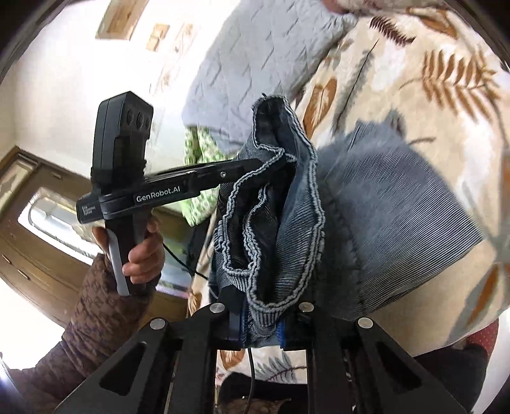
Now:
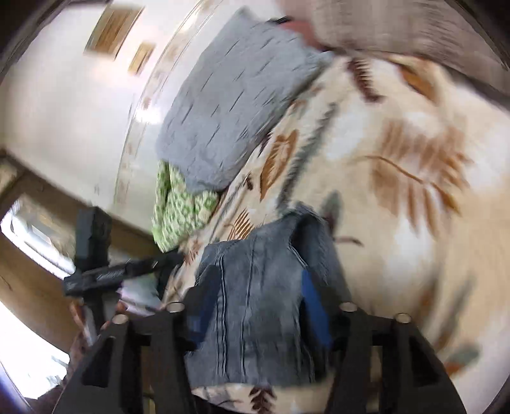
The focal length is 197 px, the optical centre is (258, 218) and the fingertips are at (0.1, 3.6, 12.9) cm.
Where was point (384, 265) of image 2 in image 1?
[461, 149]
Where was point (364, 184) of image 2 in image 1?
[417, 98]
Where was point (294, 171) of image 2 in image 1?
[342, 106]
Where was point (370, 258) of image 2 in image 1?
[446, 148]
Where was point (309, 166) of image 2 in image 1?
[356, 99]
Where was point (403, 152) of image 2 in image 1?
[441, 71]
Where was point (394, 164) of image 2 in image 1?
[437, 80]
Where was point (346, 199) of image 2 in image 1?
[404, 111]
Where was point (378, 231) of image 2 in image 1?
[444, 126]
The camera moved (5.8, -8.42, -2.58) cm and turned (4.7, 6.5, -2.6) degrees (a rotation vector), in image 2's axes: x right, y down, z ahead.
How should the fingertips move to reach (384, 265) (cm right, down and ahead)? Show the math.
In image 1: (461, 149)
Lens distortion: too large to triangulate
Depth ≈ 14.2 cm
Right of the camera ≈ 11.0 cm
Down from the camera ≈ 4.1 cm
Offset = (right, down, depth) - fingertips = (11.0, 4.1, 14.2) - (0.1, 3.6, 12.9) = (10.9, 0.5, 1.3) cm
Between the fingers? no
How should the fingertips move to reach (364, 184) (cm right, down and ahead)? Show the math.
In image 1: (417, 98)
Lens distortion: too large to triangulate
Depth ≈ 19.7 cm
Right of the camera ≈ 12.0 cm
Down from the camera ≈ -3.8 cm
Offset = (right, down, depth) - fingertips = (12.0, -3.8, 19.7) - (0.1, 3.6, 12.9) = (11.9, -7.4, 6.8) cm
Between the fingers? no
